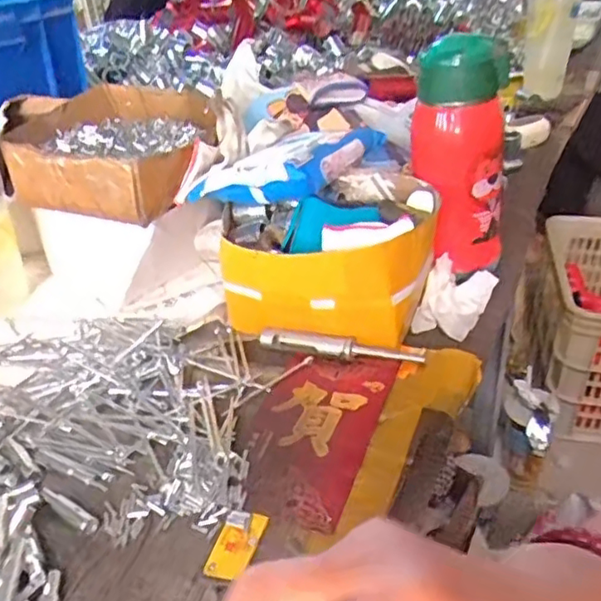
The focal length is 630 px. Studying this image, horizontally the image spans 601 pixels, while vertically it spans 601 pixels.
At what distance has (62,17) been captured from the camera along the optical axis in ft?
2.49

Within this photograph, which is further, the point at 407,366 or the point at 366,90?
the point at 366,90

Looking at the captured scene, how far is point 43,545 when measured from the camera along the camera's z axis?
38.4 centimetres

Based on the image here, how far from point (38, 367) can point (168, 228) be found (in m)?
0.18

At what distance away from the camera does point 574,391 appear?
3.637ft

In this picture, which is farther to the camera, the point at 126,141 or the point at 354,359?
the point at 126,141

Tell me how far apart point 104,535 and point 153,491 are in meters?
0.04

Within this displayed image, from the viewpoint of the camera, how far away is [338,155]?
55.0cm

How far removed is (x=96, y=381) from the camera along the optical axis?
0.49 m

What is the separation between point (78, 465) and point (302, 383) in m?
0.17

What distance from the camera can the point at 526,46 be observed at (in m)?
1.15

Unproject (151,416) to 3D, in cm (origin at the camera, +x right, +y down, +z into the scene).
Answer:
(-10.9, 8.5, 46.0)

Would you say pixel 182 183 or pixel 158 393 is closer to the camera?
pixel 158 393

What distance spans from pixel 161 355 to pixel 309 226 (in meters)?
0.17

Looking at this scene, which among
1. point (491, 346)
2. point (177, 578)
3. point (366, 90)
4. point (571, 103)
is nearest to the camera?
point (177, 578)

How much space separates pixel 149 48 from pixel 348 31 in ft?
1.08

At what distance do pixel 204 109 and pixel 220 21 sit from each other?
1.683 feet

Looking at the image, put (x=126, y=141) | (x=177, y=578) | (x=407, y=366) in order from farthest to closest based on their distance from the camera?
(x=126, y=141), (x=407, y=366), (x=177, y=578)

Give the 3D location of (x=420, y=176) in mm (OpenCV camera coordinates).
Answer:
(104, -107, 543)

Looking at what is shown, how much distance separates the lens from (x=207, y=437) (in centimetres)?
44.7

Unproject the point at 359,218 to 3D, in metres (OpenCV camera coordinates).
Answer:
(0.049, -0.067, 0.515)

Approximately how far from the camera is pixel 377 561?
0.21 m

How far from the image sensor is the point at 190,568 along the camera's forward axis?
36.5 centimetres
